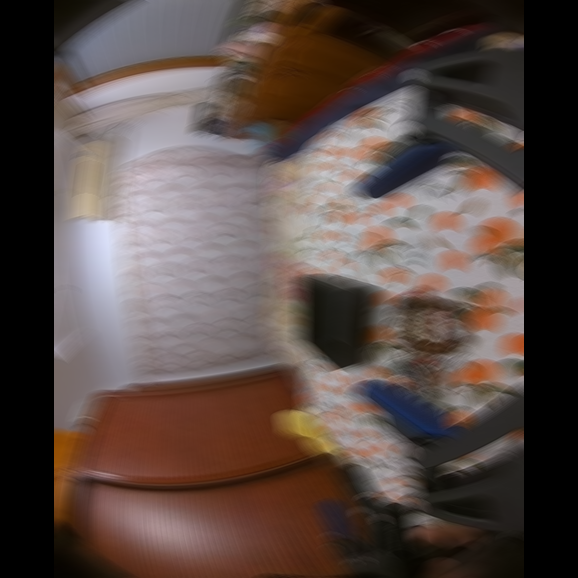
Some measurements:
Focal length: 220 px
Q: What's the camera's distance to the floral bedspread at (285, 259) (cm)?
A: 137.1 centimetres
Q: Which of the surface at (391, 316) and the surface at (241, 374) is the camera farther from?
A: the surface at (241, 374)
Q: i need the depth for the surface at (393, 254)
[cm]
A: 27.0 centimetres
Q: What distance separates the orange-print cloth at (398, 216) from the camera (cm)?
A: 25.2 centimetres
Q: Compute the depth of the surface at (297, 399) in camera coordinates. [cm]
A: 123.4 centimetres
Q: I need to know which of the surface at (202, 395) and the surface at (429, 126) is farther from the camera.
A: the surface at (202, 395)
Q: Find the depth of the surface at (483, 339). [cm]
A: 16.0 centimetres
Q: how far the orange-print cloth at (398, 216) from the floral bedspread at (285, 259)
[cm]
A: 114.0 centimetres
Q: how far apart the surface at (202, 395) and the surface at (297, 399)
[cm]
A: 61.1 centimetres
